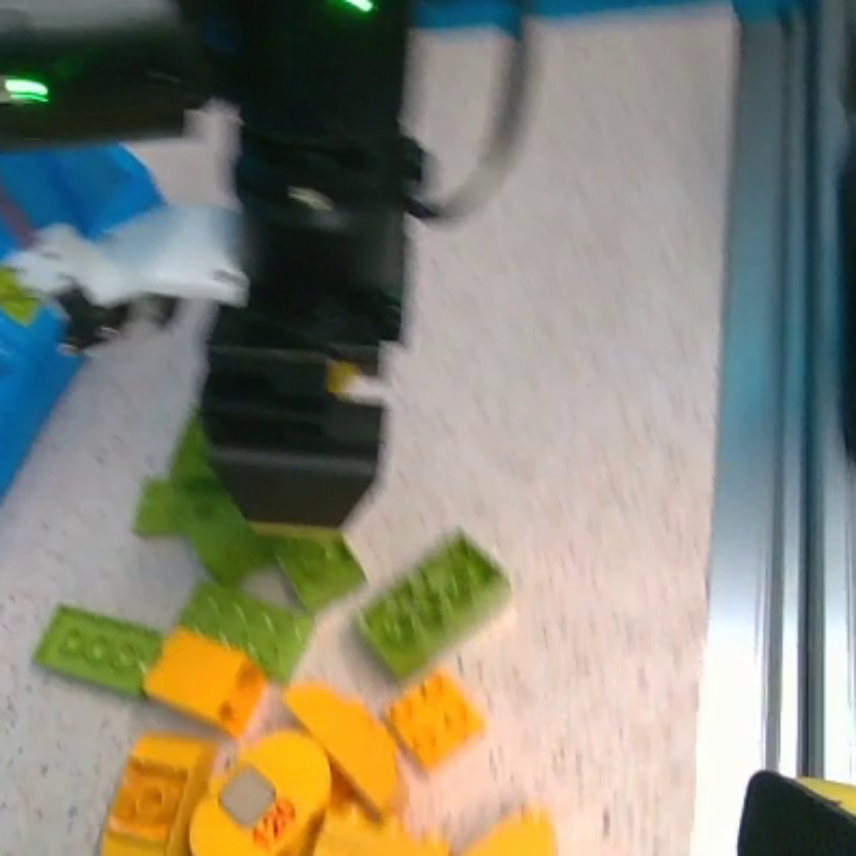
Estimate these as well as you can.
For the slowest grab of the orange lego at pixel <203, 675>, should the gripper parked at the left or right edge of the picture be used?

right

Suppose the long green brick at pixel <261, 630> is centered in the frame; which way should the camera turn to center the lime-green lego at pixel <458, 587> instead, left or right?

right

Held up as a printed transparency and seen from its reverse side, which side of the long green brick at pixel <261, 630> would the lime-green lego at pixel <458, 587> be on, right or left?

left

